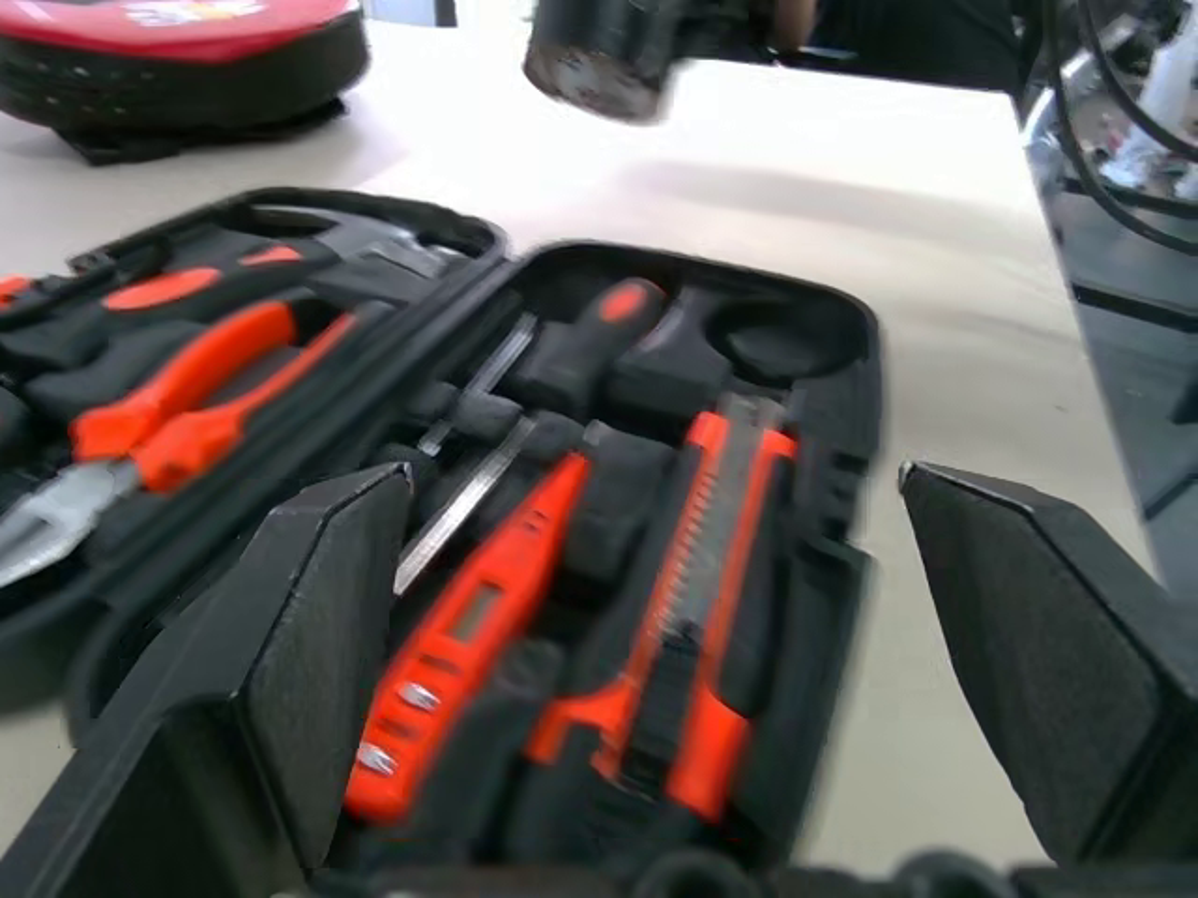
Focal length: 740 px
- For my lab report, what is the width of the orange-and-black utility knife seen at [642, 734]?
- about 0.037 meters
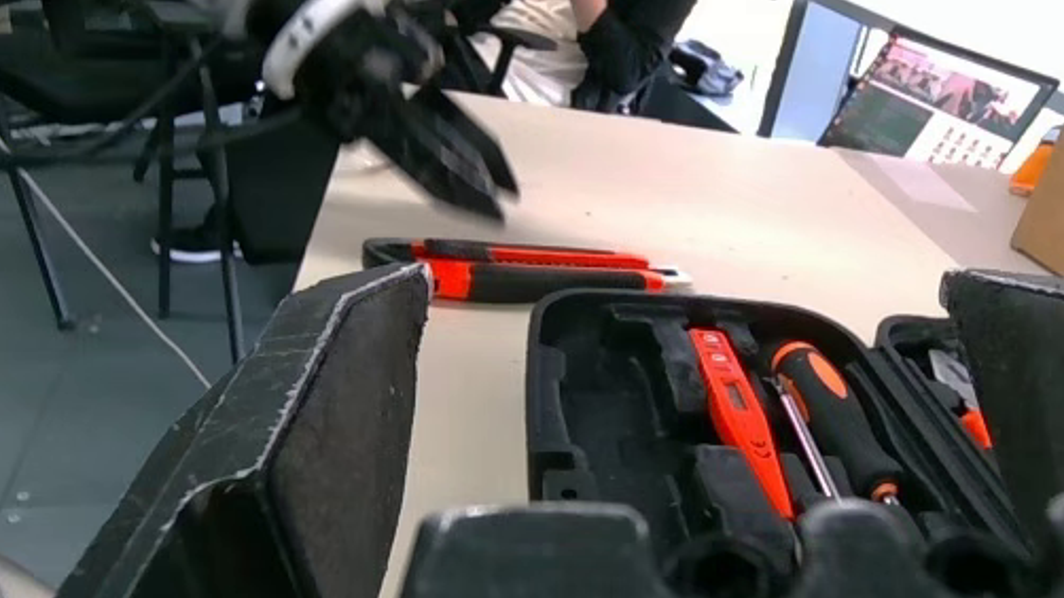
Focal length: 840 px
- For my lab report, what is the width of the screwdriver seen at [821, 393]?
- about 0.020 meters
